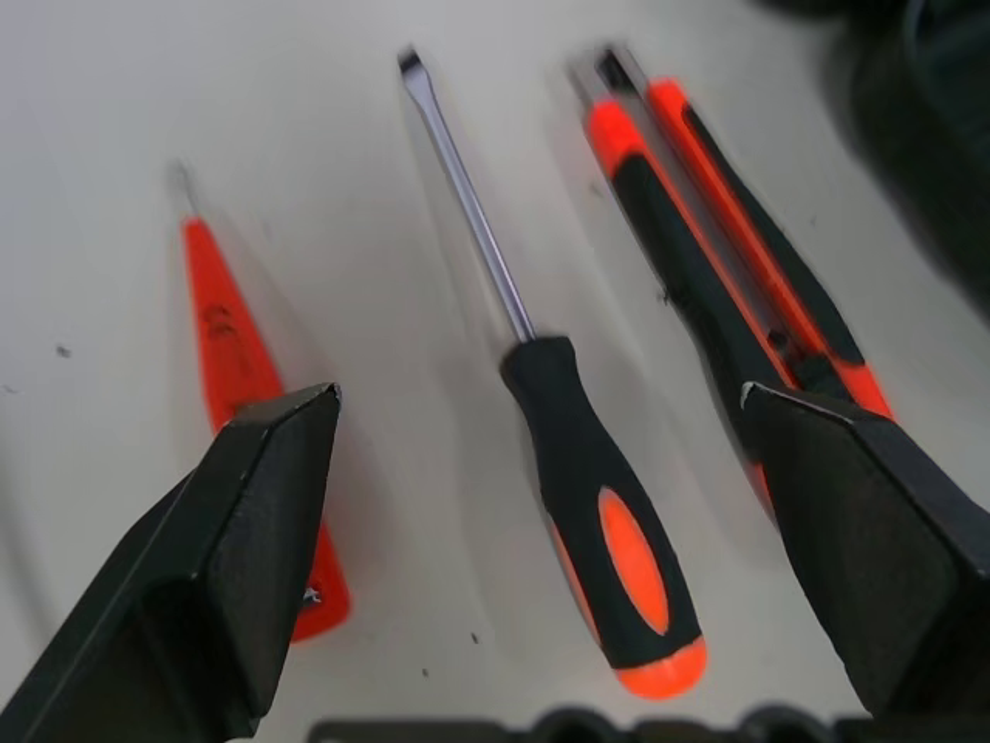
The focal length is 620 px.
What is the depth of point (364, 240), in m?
0.158
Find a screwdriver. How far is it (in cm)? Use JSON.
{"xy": [610, 537], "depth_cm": 13.5}
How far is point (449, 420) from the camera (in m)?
0.150
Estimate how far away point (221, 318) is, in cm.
14.7
